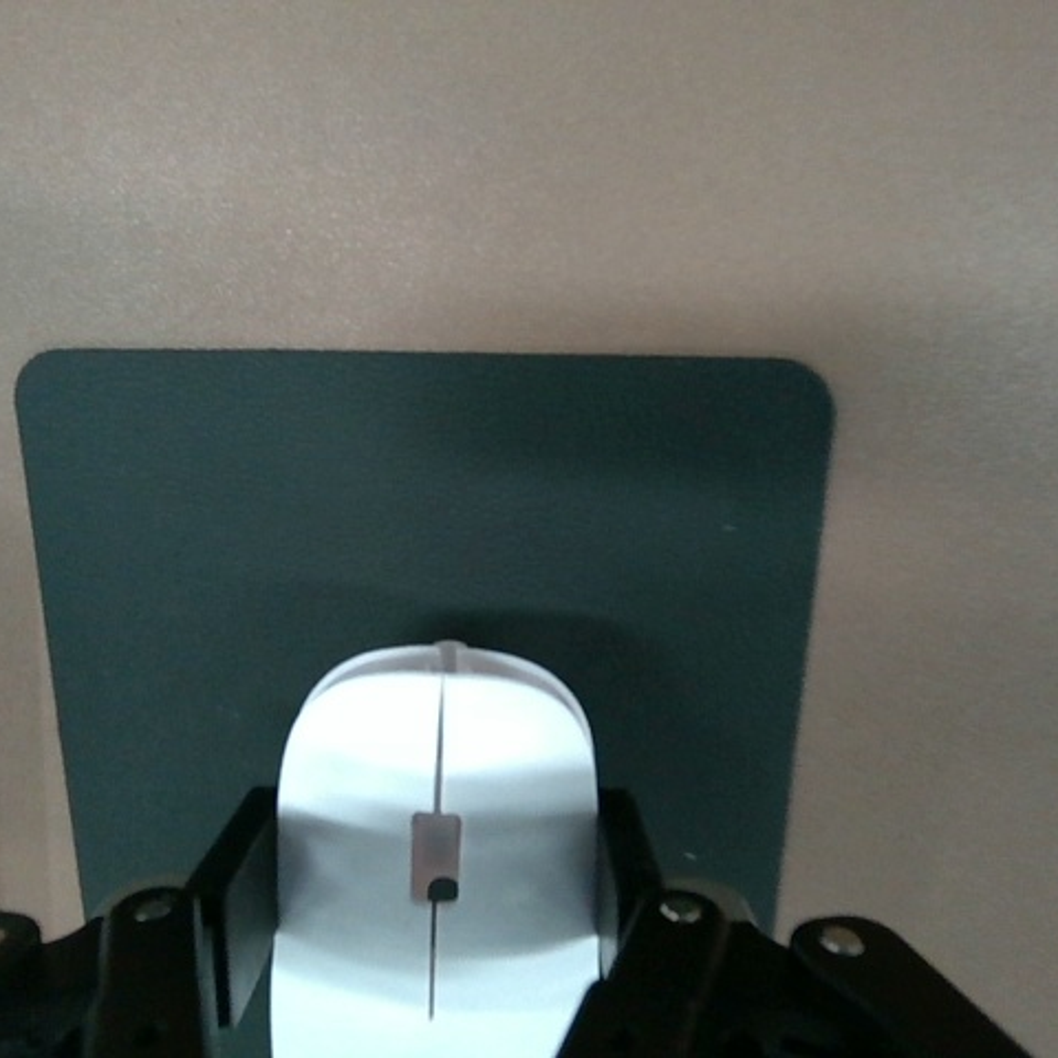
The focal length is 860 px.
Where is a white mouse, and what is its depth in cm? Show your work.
Position in the image: (437, 776)
Edge pixels: (278, 850), (596, 850)
Size in the image = 596 - 278 = 318 px
Physical size ~ 5.1 cm
Depth = focal length * physical size / size in the image = 860 * 5.1 / 318 = 13.8 cm
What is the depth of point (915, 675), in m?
0.170
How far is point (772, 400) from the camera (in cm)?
15.8
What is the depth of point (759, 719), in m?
0.173
